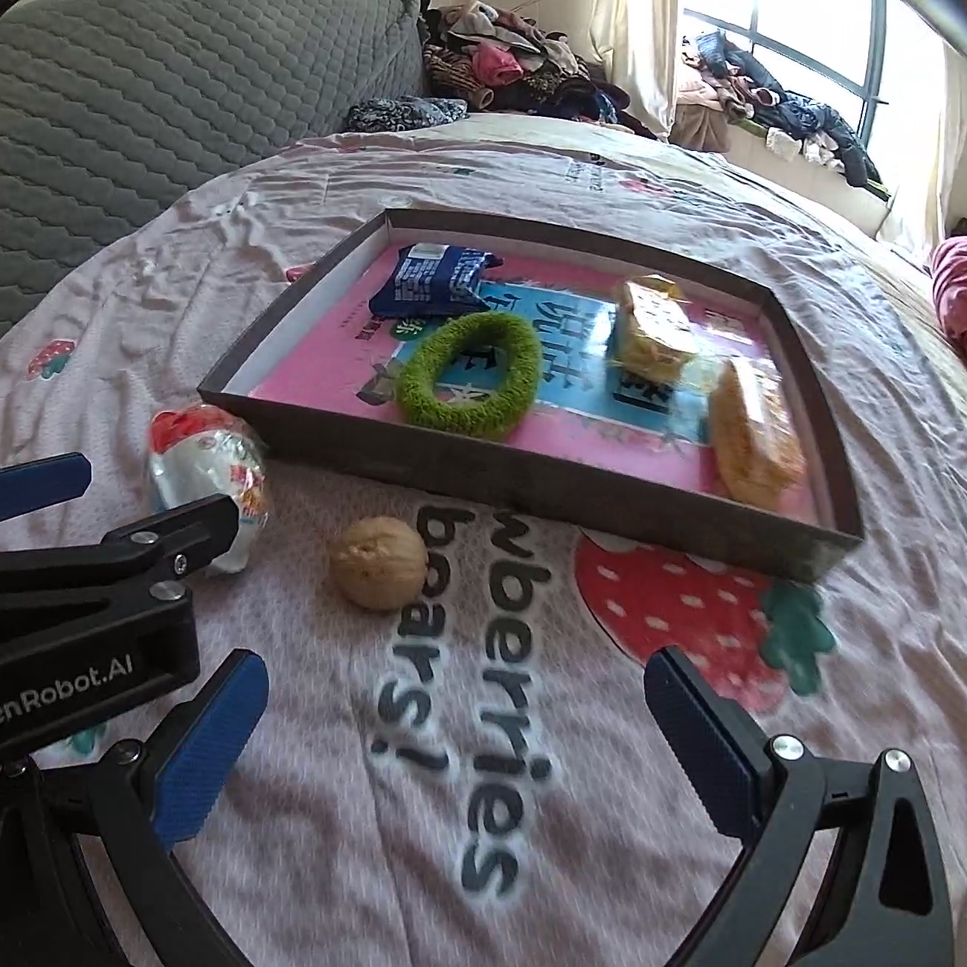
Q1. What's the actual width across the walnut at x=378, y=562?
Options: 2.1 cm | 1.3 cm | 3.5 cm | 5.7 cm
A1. 3.5 cm

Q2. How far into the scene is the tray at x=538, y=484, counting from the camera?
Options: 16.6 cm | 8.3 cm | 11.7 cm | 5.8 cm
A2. 16.6 cm

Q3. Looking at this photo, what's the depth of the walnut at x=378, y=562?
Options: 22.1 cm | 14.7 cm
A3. 14.7 cm

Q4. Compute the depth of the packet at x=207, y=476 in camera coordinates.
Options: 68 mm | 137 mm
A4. 137 mm

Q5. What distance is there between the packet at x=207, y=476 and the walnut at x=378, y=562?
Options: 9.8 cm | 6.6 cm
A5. 6.6 cm

